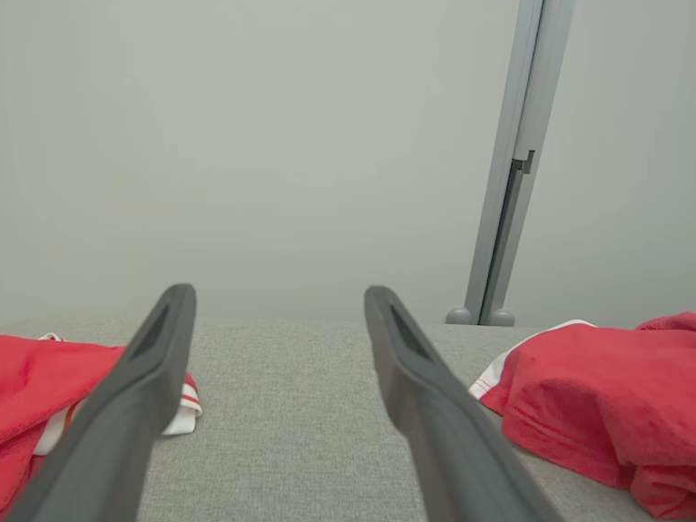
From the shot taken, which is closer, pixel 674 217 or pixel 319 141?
pixel 319 141

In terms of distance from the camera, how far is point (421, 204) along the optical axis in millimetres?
698

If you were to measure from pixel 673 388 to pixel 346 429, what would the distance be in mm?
188

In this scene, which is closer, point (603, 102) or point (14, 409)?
point (14, 409)

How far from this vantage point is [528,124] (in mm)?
667

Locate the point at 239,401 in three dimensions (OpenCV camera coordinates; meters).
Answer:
(-0.079, 0.103, 0.316)

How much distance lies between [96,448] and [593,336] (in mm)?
340

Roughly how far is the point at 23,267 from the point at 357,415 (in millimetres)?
689

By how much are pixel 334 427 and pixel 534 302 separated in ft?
1.866

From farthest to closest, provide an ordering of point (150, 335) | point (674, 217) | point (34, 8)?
point (674, 217), point (34, 8), point (150, 335)

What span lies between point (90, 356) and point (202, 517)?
4.83 inches

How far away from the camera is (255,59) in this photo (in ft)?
1.993

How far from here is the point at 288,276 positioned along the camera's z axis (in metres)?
0.728

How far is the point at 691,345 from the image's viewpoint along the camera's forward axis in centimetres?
29.4

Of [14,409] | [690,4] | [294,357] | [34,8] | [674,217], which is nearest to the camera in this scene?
[14,409]

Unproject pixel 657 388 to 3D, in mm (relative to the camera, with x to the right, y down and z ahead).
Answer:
(167, 69, 256)

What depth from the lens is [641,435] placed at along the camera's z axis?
0.798 ft

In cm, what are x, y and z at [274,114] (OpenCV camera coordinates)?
(-10.5, -21.0, 63.5)

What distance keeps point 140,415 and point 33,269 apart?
0.808m

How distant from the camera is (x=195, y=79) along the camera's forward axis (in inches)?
24.05

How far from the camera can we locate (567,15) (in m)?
0.614

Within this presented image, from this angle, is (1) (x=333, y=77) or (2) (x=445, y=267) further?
(2) (x=445, y=267)

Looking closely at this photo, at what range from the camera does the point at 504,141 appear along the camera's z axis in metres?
0.672
